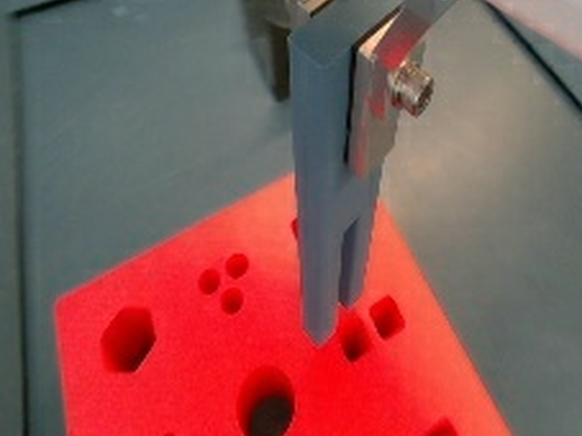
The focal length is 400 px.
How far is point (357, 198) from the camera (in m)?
0.169
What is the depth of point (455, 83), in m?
0.436
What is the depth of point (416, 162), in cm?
38.6
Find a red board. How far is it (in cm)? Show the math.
Position in the image: (188, 365)
Edge pixels: (62, 357), (467, 357)
Span in the image = 467 - 62 = 405 px
Physical span ≈ 25.5 cm
Depth = focal length · physical span / span in the image = 400 · 25.5 / 405 = 25.2 cm
